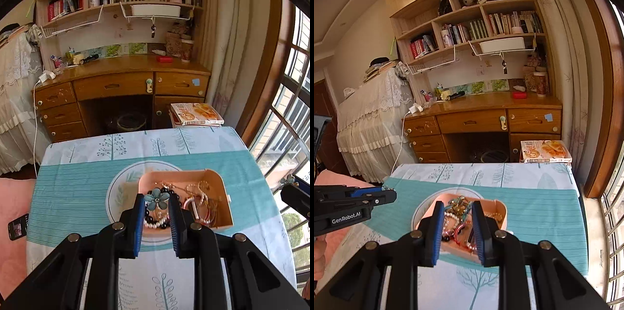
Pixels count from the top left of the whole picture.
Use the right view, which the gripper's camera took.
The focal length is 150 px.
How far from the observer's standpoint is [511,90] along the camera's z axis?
1.236 metres

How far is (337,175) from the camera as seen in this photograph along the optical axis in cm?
99.0

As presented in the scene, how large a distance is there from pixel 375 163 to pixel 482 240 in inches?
67.47

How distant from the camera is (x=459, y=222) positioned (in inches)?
12.80

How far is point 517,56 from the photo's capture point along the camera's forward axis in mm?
1036

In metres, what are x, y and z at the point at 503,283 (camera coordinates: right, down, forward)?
(0.016, 0.052, 0.044)

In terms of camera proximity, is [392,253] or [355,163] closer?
[392,253]

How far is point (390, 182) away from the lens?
1.746ft

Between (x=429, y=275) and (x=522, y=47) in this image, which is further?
(x=522, y=47)

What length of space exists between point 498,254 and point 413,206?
39.4 cm

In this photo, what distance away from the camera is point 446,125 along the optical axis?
1049mm

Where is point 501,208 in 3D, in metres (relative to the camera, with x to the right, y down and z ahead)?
(0.073, 0.116, 0.308)

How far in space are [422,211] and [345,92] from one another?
2.093 metres

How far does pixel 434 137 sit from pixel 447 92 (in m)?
0.499

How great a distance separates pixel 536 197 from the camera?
1.126 ft

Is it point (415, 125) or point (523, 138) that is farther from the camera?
point (415, 125)

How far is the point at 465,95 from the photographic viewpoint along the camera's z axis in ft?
4.381

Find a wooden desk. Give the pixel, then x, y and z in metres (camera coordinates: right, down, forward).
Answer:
(481, 119), at (0.081, -0.225, 0.933)

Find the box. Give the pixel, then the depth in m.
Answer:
(500, 206), 0.309 m
